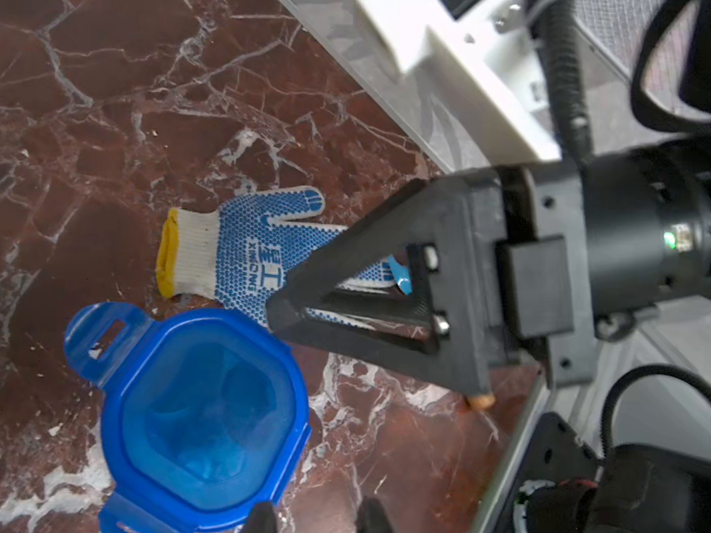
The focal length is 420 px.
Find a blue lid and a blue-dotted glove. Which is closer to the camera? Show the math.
Blue lid: pixel (207, 406), depth ≈ 17.8 cm
Blue-dotted glove: pixel (232, 252), depth ≈ 36.6 cm
Depths: 17.8 < 36.6
Closer to the camera: blue lid
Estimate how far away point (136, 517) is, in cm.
15.9
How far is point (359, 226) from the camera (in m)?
0.150
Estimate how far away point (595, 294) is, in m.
0.147
